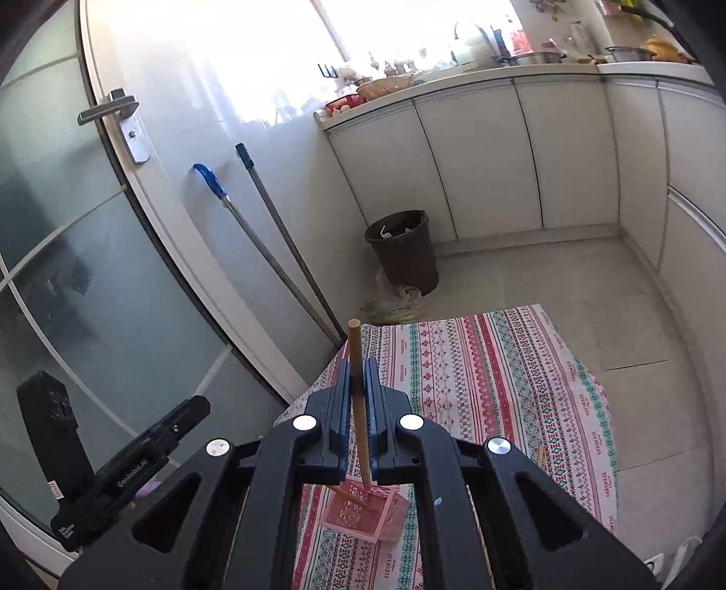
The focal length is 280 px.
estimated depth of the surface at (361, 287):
1174 millimetres
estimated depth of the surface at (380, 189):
1152 millimetres
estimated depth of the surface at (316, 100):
1008 millimetres
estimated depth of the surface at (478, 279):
1063 millimetres
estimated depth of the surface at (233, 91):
611 millimetres
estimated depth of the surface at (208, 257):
468 millimetres
